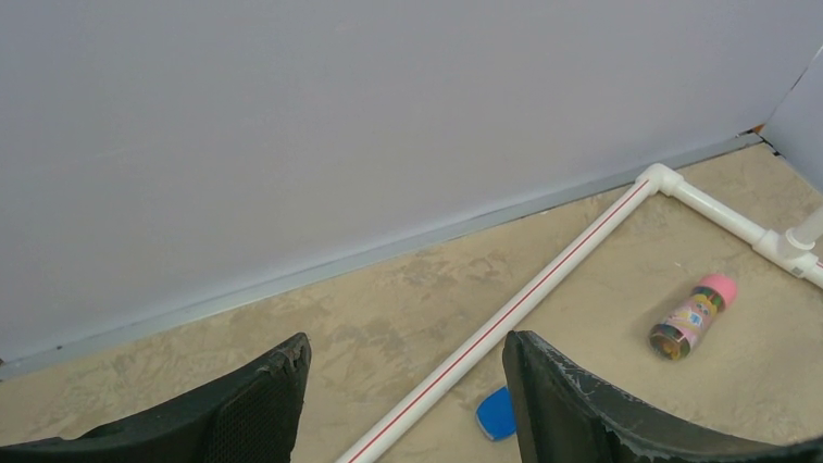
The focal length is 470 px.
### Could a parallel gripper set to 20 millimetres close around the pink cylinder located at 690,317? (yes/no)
No

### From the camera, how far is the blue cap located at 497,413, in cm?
46.1 centimetres

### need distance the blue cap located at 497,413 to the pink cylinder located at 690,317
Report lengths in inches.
9.4 inches

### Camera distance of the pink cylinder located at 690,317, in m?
0.505 metres

